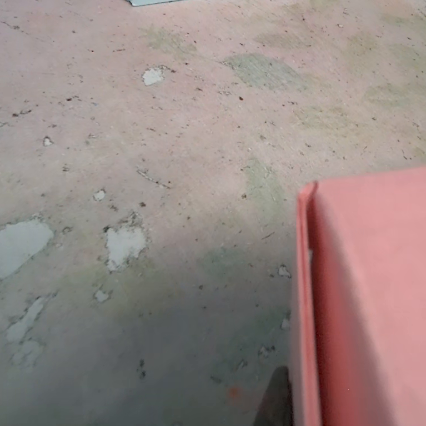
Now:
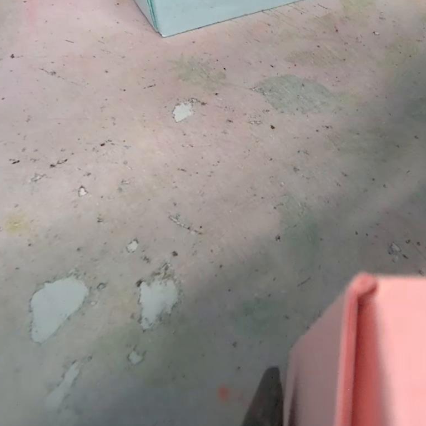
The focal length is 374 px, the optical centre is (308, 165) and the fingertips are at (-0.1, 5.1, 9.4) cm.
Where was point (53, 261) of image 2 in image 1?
[16, 205]
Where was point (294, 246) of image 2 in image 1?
[259, 205]
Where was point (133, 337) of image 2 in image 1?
[99, 278]
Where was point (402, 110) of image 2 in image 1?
[361, 94]
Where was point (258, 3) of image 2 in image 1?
out of view
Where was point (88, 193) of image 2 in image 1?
[53, 143]
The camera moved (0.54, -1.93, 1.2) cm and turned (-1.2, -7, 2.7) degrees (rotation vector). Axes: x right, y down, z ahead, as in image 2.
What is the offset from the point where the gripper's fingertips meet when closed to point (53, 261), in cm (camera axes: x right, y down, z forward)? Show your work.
Match in image 1: (16, 205)
Lens distortion: small
Without the rotation = (16, 205) rotated by (1.2, 7, -2.7) degrees = (86, 206)
Disparity in y = 206 − 261 = -55 px
Pixels from centre = 206 − 165 = 41 px
Depth = (focal length × move down − pixels from centre × move ahead) ÷ disparity = (374 × (-1.93) − 41 × 1.2) ÷ (-55) = (-721.82 − 49.2) ÷ (-55) = -771.02 ÷ (-55) = 14.0 cm
Right of the camera ≈ -9.5 cm
Down from the camera ≈ 3.3 cm
Offset = (right, down, depth) − fingertips = (-9.5, 3.3, 14.0) − (-0.1, 5.1, 9.4) = (-9.4, -1.8, 4.6) cm
Is that point where the fingertips would close? no
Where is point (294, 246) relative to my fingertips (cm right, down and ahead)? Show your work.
Match in image 1: (259, 205)
Lens distortion: small
Without the rotation = (259, 205) rotated by (1.2, 7, -2.7) degrees = (307, 198)
Disparity in y = 198 − 246 = -48 px
Pixels from centre = 198 − 165 = 33 px
Depth = (focal length × move down − pixels from centre × move ahead) ÷ disparity = (374 × (-1.93) − 33 × 1.2) ÷ (-48) = (-721.82 − 39.6) ÷ (-48) = -761.42 ÷ (-48) = 15.9 cm
Right of the camera ≈ -0.6 cm
Down from the camera ≈ 3.2 cm
Offset = (right, down, depth) − fingertips = (-0.6, 3.2, 15.9) − (-0.1, 5.1, 9.4) = (-0.5, -1.9, 6.5) cm
Is that point where the fingertips would close? no
